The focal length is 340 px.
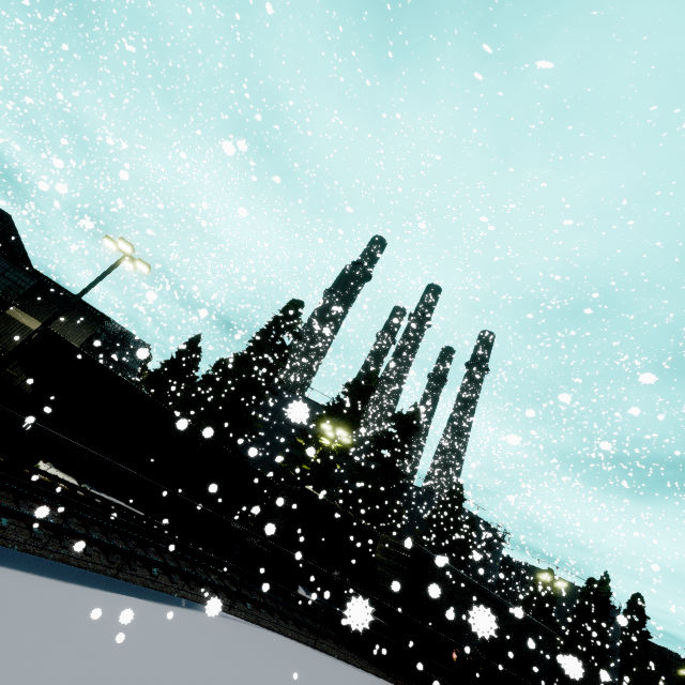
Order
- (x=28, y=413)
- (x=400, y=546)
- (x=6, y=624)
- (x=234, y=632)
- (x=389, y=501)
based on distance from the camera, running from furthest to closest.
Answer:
1. (x=389, y=501)
2. (x=400, y=546)
3. (x=28, y=413)
4. (x=234, y=632)
5. (x=6, y=624)

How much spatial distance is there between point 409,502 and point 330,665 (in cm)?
3150

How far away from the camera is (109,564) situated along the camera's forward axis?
899cm

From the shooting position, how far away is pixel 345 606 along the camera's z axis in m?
16.8

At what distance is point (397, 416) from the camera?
31016 mm

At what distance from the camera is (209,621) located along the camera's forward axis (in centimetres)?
881

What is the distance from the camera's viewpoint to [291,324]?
103 feet

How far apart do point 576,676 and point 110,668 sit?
6.00 metres

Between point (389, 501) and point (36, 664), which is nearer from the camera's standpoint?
point (36, 664)

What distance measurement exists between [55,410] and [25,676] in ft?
33.0

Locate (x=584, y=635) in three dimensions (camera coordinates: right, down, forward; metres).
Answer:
(24.75, 29.89, 34.97)

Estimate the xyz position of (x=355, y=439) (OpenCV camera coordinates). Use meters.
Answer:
(1.30, 9.41, 33.28)

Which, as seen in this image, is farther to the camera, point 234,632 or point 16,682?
point 234,632

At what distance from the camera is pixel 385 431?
98.9ft

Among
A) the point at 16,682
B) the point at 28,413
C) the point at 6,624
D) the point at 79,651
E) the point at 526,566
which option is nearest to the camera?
the point at 16,682

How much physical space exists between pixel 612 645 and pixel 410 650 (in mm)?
47972

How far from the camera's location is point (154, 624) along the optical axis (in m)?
7.00

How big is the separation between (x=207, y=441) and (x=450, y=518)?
28.9 meters

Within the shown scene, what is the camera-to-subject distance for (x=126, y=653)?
5.52 meters

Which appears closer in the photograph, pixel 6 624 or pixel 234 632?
pixel 6 624

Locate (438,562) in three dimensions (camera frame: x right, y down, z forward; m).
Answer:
(1.77, 4.07, 6.33)

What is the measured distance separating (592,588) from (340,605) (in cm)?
3672

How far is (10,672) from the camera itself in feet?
12.9
